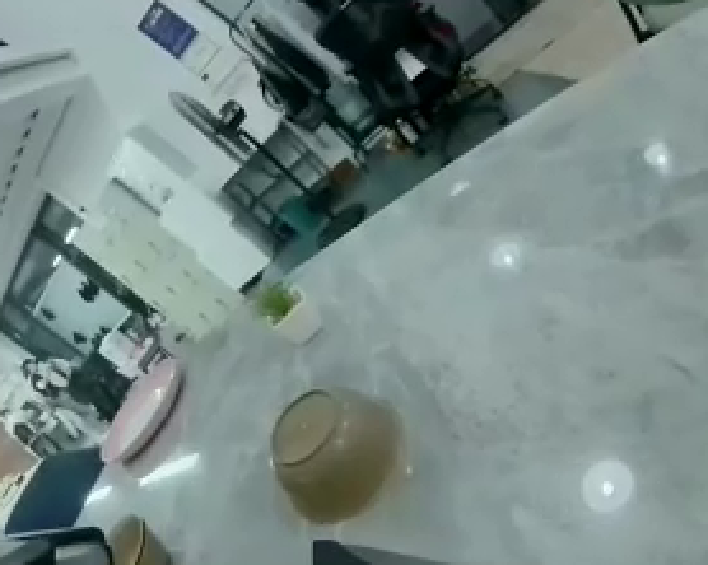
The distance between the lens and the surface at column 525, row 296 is 32.0 cm.
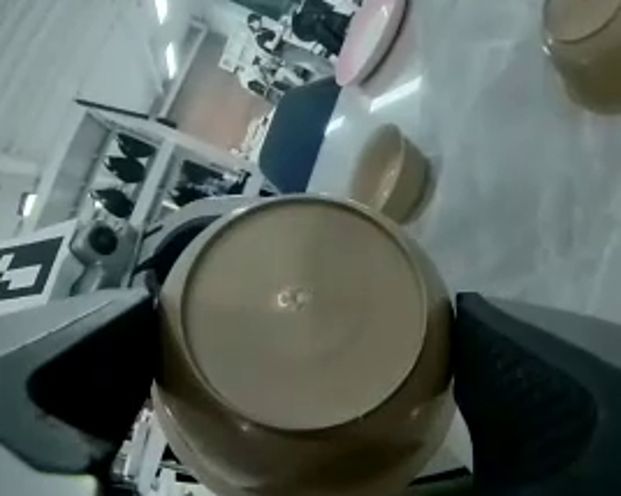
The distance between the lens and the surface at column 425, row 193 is 36.2 cm.
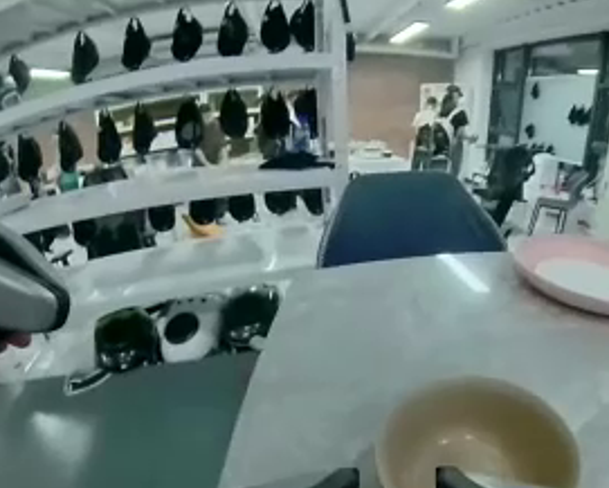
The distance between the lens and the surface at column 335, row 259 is 73.3 cm.
